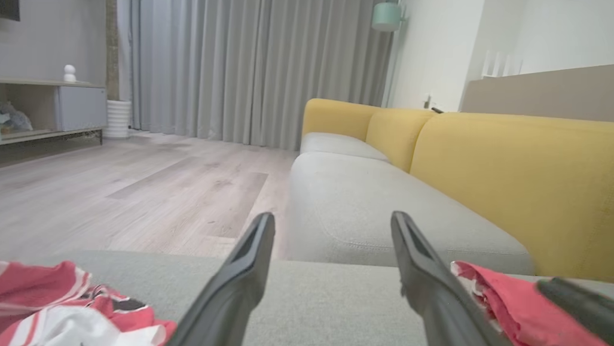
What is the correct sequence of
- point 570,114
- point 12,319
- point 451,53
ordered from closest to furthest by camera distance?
point 12,319, point 570,114, point 451,53

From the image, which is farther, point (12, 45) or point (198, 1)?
point (198, 1)

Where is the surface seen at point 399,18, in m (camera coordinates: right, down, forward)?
(0.933, -1.553, 2.994)

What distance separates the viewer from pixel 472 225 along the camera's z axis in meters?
0.732

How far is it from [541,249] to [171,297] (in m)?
0.842

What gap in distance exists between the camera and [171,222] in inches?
53.18

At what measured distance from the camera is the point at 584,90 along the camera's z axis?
3.189ft

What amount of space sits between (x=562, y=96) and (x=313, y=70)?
2860mm

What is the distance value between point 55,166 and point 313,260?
2.052m

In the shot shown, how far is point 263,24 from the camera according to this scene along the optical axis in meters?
3.505

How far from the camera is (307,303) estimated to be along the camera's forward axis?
1.057 ft

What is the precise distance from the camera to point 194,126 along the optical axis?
370.0cm

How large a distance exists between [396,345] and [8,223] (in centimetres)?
154.0

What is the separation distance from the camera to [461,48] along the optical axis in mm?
1884

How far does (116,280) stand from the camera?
0.345m

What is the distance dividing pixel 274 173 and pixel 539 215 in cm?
195.3

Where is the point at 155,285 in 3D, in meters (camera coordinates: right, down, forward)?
(-0.175, 0.130, 0.337)

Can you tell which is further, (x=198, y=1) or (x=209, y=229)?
(x=198, y=1)

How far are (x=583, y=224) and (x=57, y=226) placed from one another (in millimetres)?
1736

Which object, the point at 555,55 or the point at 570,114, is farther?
the point at 555,55

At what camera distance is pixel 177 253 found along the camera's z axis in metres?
1.101

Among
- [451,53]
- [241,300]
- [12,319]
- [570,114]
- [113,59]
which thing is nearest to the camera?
[241,300]

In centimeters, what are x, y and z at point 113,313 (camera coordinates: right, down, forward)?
(-17.3, 12.6, 25.9)
